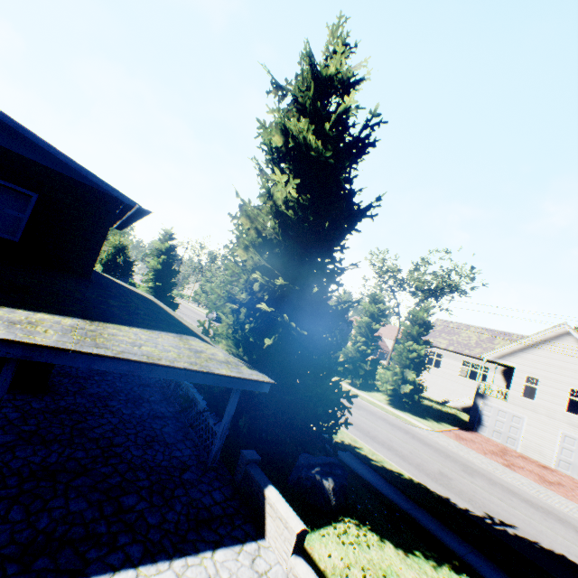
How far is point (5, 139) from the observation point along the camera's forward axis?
850cm

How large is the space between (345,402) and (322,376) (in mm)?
12974

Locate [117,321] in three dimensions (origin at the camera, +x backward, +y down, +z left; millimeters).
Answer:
(-7863, 872, 4657)

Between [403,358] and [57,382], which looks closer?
[57,382]

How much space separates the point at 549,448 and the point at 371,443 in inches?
707

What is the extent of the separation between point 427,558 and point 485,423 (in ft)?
77.7

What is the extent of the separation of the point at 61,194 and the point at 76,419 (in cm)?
708

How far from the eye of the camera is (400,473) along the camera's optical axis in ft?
41.0

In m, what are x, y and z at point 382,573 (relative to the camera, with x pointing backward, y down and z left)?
(-6.76, 6.64, -2.19)

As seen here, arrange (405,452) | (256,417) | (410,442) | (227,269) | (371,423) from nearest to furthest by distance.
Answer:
(256,417), (227,269), (405,452), (410,442), (371,423)

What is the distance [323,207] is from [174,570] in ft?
30.9

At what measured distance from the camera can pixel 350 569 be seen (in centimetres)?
661

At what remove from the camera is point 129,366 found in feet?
21.1

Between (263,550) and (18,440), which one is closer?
(263,550)

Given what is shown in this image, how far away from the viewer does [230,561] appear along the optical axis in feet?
18.8

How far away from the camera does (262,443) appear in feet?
33.3

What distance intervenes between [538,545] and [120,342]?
15.7 metres

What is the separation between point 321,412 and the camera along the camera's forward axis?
920 centimetres

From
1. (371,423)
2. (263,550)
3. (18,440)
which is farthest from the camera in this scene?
(371,423)

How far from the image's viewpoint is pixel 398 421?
74.4 ft

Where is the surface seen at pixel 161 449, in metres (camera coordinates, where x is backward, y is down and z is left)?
(-8.65, 4.80, 3.82)

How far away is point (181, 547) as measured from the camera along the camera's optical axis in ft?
18.6

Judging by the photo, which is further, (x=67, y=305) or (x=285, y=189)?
(x=285, y=189)
